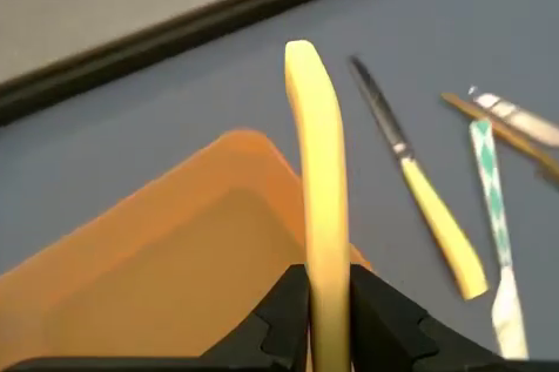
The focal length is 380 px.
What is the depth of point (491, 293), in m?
0.273
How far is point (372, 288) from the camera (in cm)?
8.8
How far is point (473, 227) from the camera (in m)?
0.287
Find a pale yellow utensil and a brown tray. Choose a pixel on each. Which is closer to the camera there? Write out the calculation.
Pale yellow utensil: at (314, 175), depth ≈ 9.7 cm
Brown tray: at (145, 269), depth ≈ 25.1 cm
Compare the depths: 9.7 < 25.1
Closer: pale yellow utensil
